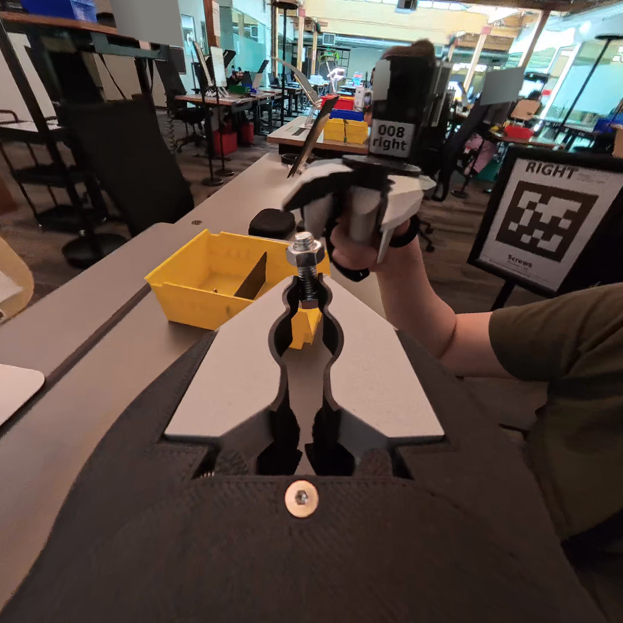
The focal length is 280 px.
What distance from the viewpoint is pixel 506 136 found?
11.388ft

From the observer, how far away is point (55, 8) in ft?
4.904

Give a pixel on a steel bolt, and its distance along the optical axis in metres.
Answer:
[306,283], 0.136 metres

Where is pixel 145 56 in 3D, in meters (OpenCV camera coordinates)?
(-1.279, -1.956, 2.088)

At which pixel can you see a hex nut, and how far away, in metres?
[305,254], 0.129 metres

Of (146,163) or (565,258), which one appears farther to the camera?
(146,163)

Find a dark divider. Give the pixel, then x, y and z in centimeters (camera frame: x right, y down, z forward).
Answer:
(254, 279), at (-12.1, -6.8, 58.6)

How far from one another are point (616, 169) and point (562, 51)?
7.138 m

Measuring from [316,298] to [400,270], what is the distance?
10.27 inches

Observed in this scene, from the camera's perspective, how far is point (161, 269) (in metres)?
0.498

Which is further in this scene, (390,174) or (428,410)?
(390,174)

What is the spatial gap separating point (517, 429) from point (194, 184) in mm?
3620

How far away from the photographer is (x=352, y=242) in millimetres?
267

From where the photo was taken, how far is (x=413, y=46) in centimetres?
21.3

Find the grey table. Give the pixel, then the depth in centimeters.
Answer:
(65, 323), 51.0 centimeters

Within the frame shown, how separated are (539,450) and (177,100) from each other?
186.50 inches

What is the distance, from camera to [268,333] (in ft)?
0.311

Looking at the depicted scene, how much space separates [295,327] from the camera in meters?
0.473

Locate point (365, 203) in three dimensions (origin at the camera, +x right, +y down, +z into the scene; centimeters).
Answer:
(4.8, -9.8, 25.1)

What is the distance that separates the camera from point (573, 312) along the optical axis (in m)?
0.334
